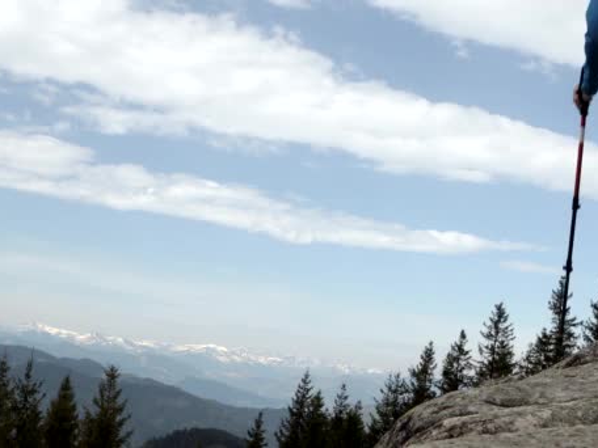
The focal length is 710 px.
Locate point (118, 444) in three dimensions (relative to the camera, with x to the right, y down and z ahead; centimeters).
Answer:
(-1302, 1595, 5042)

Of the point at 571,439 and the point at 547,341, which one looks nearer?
the point at 571,439

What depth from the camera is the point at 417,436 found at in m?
5.67

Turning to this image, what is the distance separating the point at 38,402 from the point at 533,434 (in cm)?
6190

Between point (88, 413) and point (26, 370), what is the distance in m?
9.61

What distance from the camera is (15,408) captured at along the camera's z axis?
57603 mm

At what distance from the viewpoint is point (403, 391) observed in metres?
77.7

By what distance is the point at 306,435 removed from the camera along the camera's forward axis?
247 feet

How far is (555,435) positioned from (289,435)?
77.2 meters

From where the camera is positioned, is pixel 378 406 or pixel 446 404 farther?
pixel 378 406

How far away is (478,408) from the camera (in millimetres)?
5901

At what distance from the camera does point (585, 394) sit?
581cm

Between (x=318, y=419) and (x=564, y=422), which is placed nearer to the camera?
(x=564, y=422)

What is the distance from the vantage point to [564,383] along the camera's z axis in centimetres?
642

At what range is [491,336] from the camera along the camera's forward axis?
74.5 meters

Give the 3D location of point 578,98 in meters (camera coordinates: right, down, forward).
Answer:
(2.77, -1.24, 7.13)

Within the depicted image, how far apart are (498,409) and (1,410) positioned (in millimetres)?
56636

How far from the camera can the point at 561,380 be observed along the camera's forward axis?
6.63 m

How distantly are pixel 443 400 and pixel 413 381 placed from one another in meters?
73.0

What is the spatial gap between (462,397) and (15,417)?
5478 centimetres

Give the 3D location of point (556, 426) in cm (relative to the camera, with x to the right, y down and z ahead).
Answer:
(166, 131, 462)

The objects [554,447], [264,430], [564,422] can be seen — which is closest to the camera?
[554,447]

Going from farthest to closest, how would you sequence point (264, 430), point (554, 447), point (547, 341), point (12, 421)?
point (264, 430) > point (547, 341) > point (12, 421) > point (554, 447)
